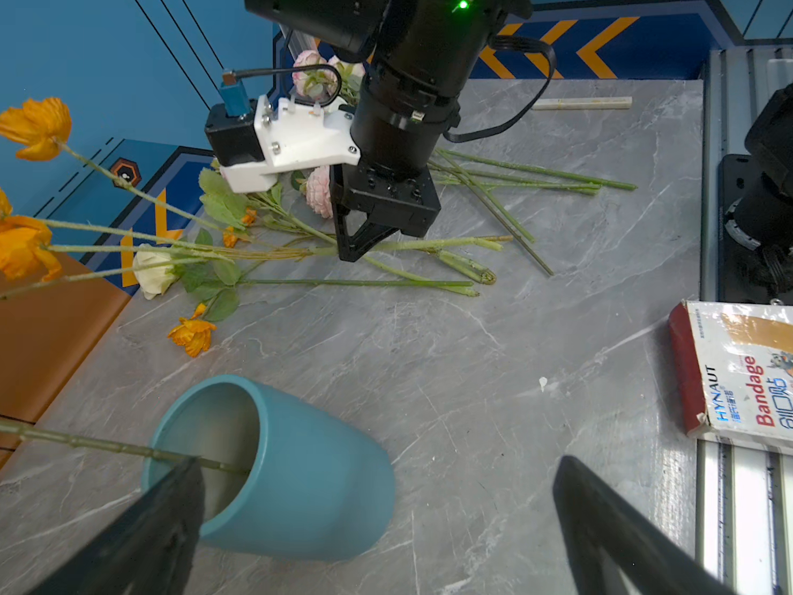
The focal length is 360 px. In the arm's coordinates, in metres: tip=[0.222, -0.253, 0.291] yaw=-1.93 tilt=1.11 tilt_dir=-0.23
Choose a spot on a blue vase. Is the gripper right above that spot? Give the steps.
Blue vase: pixel (308, 507)
Going straight down, the gripper lands at: (460, 528)
Offset right in the picture: about -0.070 m
Offset up in the picture: about 0.006 m
Picture right, in the arm's axes = (cos(yaw), sin(yaw)) = (cos(-1.93), sin(-1.93)) = (-0.352, -0.936)
Picture up, in the arm's axes = (-sin(yaw), cos(yaw)) = (0.936, -0.352)
Move = offset right * picture right + offset up * picture up = -0.070 * (-0.352, -0.936) + 0.006 * (0.936, -0.352) = (0.030, 0.063) m
New position = tip + move = (0.222, -0.253) + (0.030, 0.063) = (0.252, -0.190) m
Length of the move = sqrt(0.030^2 + 0.063^2) = 0.070 m
Lined up (within 0.02 m)? 0.070 >= 0.02, so no
